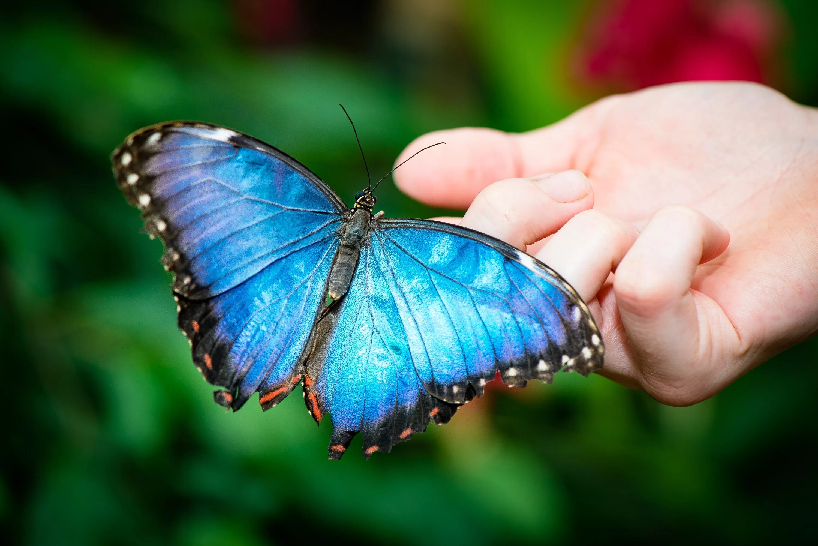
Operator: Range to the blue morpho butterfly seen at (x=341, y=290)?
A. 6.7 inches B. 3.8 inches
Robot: A. 6.7 inches
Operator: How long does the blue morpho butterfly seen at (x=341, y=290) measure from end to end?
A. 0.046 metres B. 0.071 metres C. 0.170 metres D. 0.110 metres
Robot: D. 0.110 metres
